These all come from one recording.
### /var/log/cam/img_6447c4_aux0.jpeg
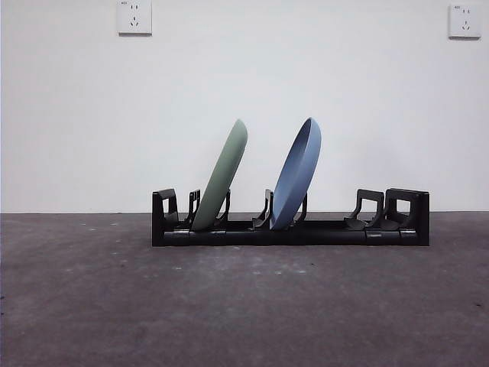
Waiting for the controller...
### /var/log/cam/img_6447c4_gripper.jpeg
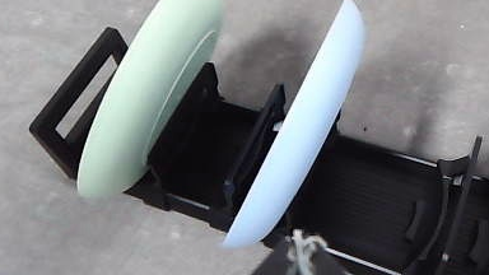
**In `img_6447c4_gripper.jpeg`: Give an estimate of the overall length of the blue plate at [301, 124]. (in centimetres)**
Around 15.8 cm, longest side.

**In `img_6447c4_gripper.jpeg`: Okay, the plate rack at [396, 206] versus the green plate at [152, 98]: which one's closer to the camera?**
Closer: the green plate

